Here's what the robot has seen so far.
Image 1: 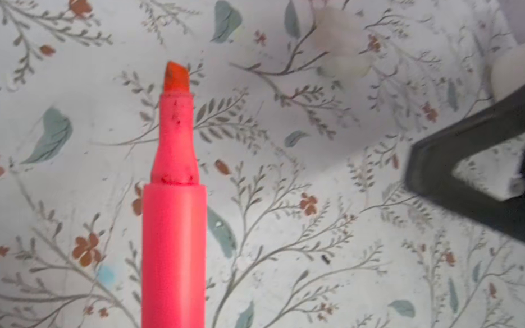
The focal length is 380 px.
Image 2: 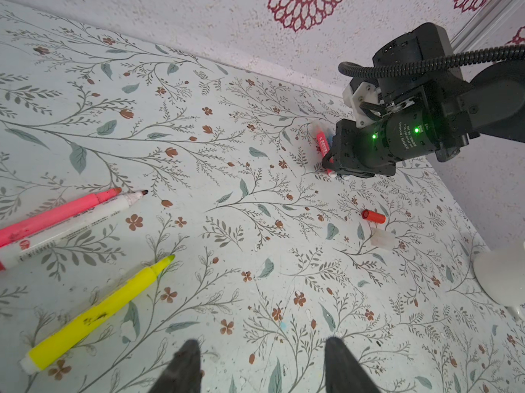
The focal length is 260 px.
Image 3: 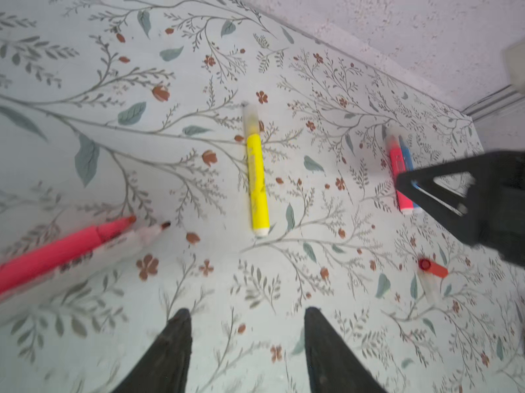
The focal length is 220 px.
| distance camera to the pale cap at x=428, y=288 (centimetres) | 31.7 |
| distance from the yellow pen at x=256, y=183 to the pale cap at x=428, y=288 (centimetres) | 28.5 |
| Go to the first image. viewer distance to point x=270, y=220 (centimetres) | 21.4 |
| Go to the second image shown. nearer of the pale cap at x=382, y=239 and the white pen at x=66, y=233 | white pen |
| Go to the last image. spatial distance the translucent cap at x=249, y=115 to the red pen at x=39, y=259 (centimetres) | 21.2 |
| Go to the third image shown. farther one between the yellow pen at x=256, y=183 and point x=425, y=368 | point x=425, y=368 |
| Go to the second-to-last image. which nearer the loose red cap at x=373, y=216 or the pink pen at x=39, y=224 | pink pen |
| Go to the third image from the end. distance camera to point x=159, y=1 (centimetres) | 20.9 |
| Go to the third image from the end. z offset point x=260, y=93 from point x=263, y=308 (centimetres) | 4.5 |
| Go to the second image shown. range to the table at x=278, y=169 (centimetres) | 40.4 |
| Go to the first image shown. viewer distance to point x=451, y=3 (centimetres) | 46.2 |
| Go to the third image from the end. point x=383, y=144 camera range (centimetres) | 30.7 |
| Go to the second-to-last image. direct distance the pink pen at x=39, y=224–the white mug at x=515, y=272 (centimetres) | 66.0 |
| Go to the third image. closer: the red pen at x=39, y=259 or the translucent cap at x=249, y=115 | red pen |
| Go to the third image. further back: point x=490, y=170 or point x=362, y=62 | point x=362, y=62 |
